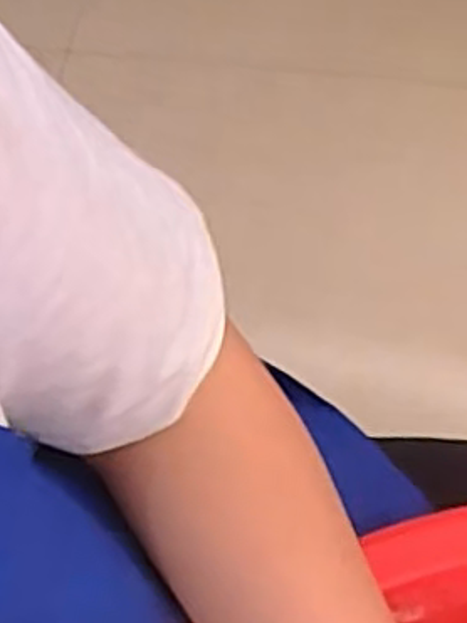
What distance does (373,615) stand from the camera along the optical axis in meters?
0.420

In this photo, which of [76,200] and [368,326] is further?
[368,326]

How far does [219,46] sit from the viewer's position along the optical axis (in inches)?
57.96

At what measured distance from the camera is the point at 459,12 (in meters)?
1.406

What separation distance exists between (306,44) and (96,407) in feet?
3.593

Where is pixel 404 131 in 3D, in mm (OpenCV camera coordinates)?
(235, -248, 1350)

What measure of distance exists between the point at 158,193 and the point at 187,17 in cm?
118.2

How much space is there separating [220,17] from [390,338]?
56.7 cm

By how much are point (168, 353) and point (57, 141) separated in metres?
0.103

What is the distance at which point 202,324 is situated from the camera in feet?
1.370

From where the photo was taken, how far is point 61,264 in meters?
0.338

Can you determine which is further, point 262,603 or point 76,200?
point 262,603

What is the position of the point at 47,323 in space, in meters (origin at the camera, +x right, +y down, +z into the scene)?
(-0.062, 0.004, 0.344)

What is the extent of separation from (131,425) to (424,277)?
0.919 meters

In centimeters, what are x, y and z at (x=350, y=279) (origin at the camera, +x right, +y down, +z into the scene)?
(15.3, -4.2, 129.7)

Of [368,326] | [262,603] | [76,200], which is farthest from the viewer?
[368,326]

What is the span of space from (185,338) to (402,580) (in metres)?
0.169

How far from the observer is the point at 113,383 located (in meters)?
0.390

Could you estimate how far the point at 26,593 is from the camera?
333 mm

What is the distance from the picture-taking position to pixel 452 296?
4.165 ft

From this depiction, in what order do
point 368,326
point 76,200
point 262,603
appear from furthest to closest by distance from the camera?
point 368,326 → point 262,603 → point 76,200

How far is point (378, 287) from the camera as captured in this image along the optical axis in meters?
1.289

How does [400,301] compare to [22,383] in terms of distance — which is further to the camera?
[400,301]
